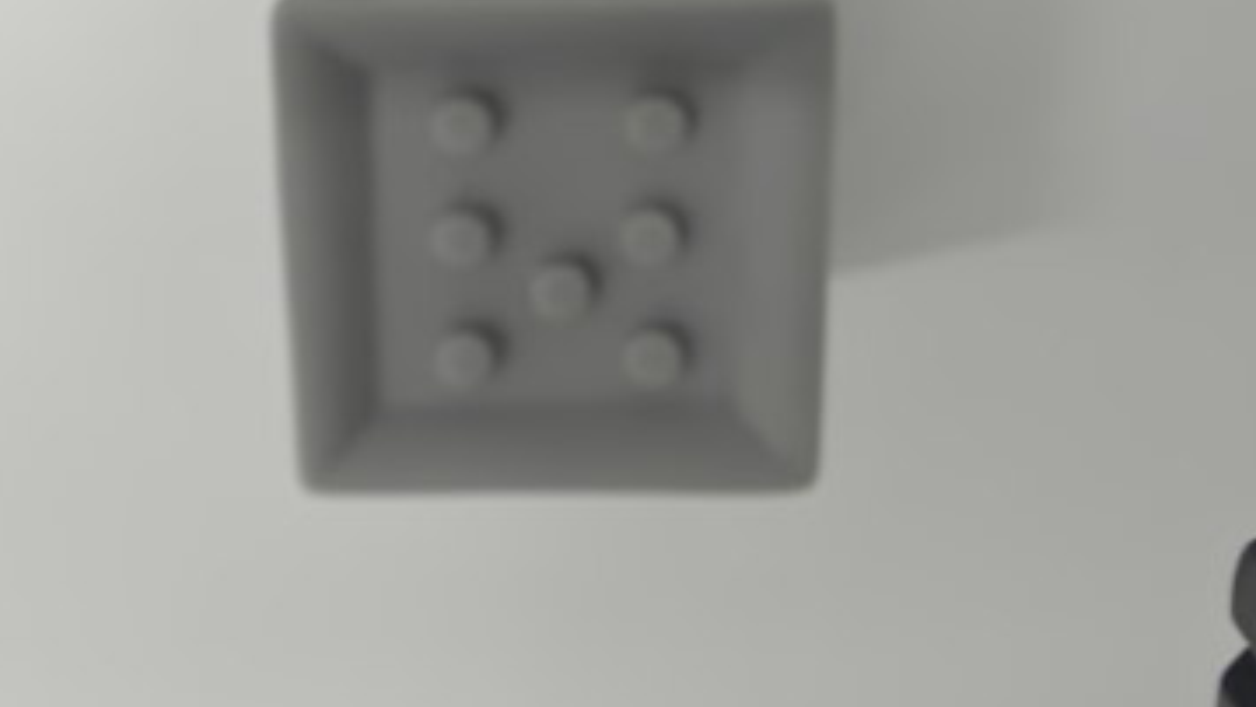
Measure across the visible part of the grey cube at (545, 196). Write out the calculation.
Actual size ≈ 5.4 cm
Edge pixels: (285, 196), (827, 196)
Apparent size = 827 - 285 = 542 px
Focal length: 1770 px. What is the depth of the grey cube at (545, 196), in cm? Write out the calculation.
Distance = focal length × actual size / apparent size = 1770 × 5.4 / 542 = 17.6 cm
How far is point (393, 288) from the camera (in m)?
0.183
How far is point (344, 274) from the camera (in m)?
0.180
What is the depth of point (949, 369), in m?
0.239
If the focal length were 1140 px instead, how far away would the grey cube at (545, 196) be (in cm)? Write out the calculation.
Distance = focal length × actual size / apparent size = 1140 × 5.4 / 542 = 11.4 cm
